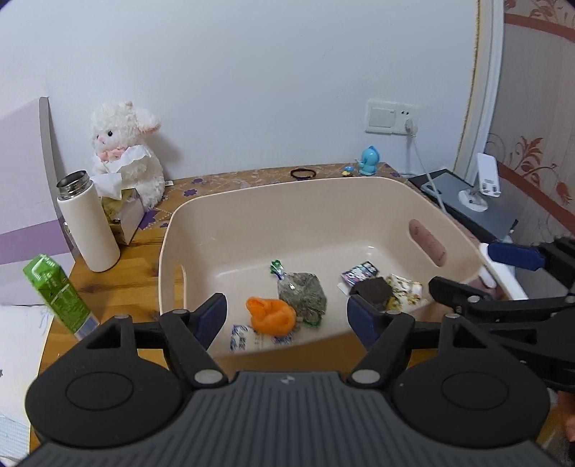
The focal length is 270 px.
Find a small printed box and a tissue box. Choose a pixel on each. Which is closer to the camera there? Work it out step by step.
Small printed box: at (359, 272), depth ≈ 33.4 cm
Tissue box: at (122, 212), depth ≈ 39.1 cm
Comparison: 33.4 < 39.1
Answer: small printed box
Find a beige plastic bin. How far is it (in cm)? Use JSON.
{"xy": [201, 216], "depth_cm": 30.5}
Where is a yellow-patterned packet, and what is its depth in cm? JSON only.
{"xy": [404, 292], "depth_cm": 32.2}
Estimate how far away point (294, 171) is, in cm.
63.4
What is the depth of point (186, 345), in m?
0.07
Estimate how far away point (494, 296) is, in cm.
27.2
